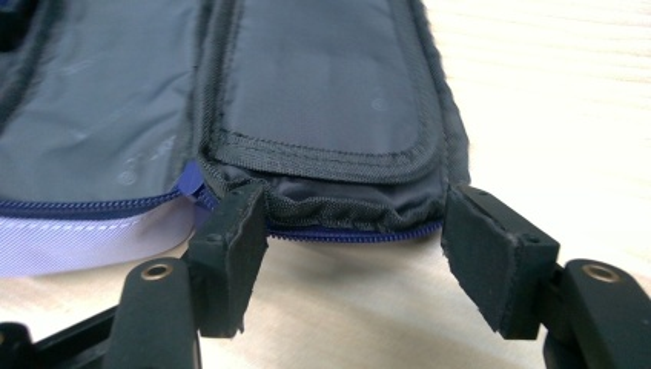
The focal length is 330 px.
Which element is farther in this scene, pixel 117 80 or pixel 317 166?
pixel 117 80

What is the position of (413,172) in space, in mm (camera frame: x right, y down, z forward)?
(33, -4, 122)

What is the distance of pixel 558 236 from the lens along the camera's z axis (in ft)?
0.41

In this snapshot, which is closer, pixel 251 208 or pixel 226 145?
pixel 251 208

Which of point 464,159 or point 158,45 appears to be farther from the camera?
point 158,45

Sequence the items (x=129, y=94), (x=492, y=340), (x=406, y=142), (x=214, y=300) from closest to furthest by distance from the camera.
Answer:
(x=214, y=300) < (x=492, y=340) < (x=406, y=142) < (x=129, y=94)

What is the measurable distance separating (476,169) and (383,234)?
56mm

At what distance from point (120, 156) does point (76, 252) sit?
0.07 metres

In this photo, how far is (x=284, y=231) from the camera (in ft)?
0.38

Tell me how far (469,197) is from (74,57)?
0.790 feet

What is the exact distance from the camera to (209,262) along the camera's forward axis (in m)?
0.07

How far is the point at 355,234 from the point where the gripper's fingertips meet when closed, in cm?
1.1

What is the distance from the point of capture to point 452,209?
0.09 metres

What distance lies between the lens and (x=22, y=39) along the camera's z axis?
20.3cm

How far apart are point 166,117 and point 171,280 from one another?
0.14m

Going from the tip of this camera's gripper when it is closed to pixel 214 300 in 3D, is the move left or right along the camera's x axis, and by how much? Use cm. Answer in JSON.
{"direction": "left", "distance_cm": 3.2}

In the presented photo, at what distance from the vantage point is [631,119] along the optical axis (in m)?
0.15

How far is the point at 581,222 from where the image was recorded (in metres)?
0.13

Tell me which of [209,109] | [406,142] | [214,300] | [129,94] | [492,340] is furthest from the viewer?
[129,94]

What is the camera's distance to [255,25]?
193 millimetres

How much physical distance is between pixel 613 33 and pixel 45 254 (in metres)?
0.27

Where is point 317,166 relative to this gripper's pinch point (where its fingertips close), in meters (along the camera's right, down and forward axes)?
(-0.012, -0.013, 0.014)

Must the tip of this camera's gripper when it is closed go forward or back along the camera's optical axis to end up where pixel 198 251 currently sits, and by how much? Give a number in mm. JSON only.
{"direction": "back", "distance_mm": 44}

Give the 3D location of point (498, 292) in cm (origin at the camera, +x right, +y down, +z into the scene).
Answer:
(3.8, 2.4, 7.3)

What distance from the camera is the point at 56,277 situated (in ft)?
0.46

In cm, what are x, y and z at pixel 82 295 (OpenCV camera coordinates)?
(-9.8, 4.5, 13.4)

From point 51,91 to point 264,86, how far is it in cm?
13.1
